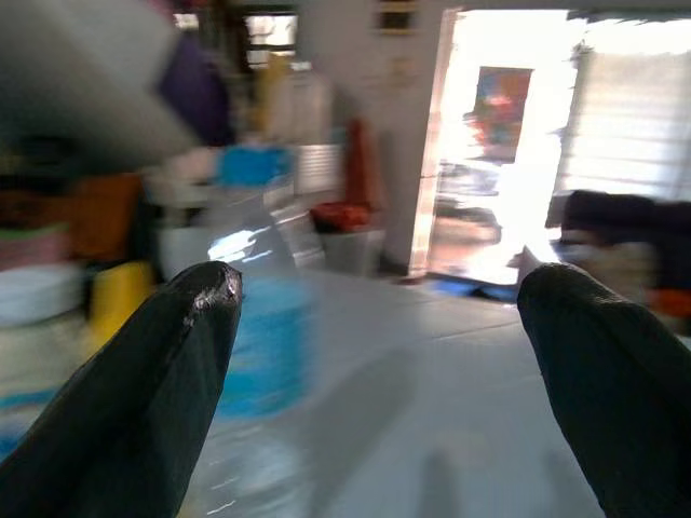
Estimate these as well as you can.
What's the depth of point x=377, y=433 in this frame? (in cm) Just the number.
34.5

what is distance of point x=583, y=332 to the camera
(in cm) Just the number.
7.5

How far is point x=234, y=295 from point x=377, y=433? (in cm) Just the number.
29.2

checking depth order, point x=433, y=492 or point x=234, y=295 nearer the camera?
point x=234, y=295

